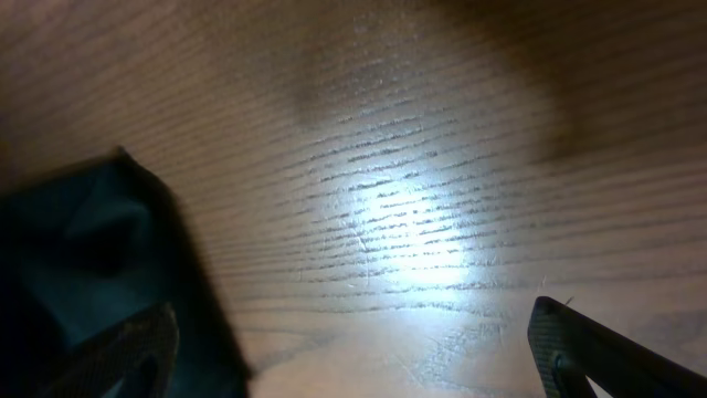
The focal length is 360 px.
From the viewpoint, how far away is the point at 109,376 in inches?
2.74

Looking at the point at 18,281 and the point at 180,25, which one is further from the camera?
the point at 18,281

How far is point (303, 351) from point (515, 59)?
0.567ft

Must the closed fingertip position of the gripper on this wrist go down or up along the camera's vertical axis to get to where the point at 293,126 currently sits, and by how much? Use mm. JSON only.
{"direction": "up", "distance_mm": 62}

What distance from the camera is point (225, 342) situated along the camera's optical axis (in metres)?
0.210

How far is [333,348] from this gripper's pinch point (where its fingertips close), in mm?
107

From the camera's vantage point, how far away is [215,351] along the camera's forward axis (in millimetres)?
205

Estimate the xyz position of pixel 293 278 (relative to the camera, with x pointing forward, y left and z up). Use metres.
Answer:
(0.175, 0.028, -0.039)

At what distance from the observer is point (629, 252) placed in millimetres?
129

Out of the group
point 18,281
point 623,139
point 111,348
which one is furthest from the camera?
point 18,281

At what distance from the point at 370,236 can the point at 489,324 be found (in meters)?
0.067

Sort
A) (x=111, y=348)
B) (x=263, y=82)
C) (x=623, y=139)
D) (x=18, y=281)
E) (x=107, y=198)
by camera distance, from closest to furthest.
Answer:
(x=111, y=348) → (x=623, y=139) → (x=263, y=82) → (x=107, y=198) → (x=18, y=281)

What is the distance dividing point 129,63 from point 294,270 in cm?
11.3

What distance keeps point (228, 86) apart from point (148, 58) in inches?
1.39

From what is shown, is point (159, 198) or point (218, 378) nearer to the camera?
point (159, 198)

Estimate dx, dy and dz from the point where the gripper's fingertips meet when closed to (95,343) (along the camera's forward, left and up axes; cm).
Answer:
(-2.6, 4.9, 0.6)

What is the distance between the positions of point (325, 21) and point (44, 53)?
12.7 centimetres

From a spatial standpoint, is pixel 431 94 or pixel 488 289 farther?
pixel 488 289

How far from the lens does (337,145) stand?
0.452 ft

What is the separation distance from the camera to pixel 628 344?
6.8cm

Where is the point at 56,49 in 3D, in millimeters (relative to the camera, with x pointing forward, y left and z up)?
(150, 124, 63)

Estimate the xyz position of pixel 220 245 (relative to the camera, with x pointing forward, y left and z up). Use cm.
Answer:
(17.7, 6.4, -2.4)

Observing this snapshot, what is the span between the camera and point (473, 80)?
4.58 inches

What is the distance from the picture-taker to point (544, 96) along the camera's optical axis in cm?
11.3

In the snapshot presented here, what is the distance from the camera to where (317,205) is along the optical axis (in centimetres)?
15.2

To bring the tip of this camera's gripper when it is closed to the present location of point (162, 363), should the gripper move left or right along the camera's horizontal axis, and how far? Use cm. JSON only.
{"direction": "left", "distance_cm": 4.6}

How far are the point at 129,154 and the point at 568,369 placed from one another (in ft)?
0.605
